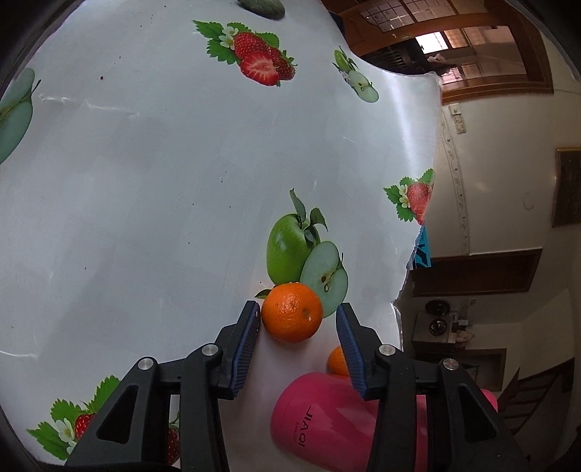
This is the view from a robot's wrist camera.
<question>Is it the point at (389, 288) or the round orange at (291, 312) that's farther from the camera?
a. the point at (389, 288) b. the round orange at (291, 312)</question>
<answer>a</answer>
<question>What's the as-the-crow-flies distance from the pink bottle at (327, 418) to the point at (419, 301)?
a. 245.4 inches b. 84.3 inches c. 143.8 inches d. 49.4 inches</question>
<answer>c</answer>
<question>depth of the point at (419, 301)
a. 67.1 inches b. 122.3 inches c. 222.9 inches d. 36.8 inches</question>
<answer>b</answer>
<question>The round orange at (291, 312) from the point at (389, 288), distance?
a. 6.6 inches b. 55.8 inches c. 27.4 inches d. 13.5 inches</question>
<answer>a</answer>
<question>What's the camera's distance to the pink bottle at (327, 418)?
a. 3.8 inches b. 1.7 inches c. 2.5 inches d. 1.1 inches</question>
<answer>a</answer>
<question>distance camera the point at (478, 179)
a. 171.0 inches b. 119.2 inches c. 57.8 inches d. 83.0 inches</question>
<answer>c</answer>
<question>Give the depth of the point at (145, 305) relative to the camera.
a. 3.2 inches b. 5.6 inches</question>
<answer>a</answer>
